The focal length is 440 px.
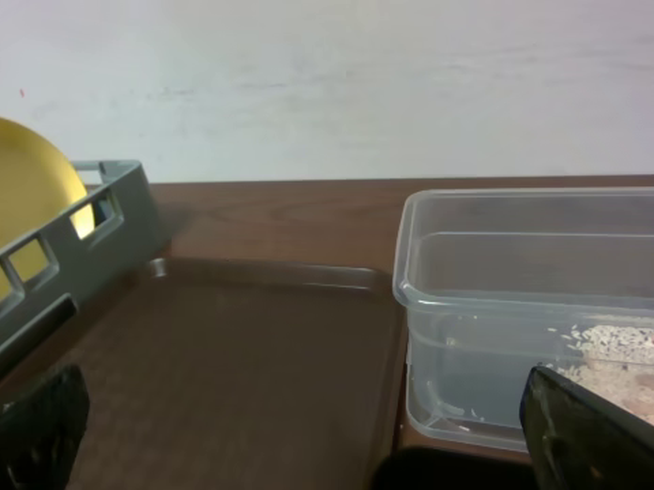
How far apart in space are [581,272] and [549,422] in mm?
295

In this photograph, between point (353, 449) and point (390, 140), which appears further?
point (390, 140)

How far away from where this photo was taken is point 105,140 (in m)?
0.684

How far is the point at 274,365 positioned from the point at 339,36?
1.295 ft

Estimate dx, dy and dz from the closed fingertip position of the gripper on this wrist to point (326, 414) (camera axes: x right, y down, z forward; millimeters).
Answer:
(6, 77, 195)

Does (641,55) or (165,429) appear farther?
(641,55)

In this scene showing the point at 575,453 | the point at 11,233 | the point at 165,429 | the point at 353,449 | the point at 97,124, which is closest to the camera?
the point at 575,453

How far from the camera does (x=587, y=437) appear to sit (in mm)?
77

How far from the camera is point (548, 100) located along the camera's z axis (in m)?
0.511

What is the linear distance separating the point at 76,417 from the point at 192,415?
23.1 cm

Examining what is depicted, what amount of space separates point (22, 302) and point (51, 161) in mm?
146

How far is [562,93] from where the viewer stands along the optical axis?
50.5 cm

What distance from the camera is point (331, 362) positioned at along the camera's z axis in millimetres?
330

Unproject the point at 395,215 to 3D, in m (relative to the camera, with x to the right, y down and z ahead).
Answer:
(0.077, -0.034, 0.512)

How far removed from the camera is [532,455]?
94 millimetres

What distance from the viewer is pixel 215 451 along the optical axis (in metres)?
0.275

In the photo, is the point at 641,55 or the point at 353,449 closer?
the point at 353,449

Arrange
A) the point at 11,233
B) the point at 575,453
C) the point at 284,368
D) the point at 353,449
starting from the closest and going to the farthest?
1. the point at 575,453
2. the point at 353,449
3. the point at 284,368
4. the point at 11,233

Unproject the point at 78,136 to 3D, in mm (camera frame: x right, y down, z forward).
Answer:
(-407, -178, 694)

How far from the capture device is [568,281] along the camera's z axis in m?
0.349

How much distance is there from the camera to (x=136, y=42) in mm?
588

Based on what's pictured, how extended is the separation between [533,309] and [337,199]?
14.74 inches

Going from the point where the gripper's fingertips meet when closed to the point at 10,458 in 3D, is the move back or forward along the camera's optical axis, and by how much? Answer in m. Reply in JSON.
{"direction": "back", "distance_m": 0.025}

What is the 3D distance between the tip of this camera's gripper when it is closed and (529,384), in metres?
0.050

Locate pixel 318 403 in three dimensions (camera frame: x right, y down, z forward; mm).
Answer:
(-6, 107, 298)

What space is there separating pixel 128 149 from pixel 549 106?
1.942 feet

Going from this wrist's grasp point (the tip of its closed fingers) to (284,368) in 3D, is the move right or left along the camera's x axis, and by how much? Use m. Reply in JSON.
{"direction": "left", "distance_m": 0.026}
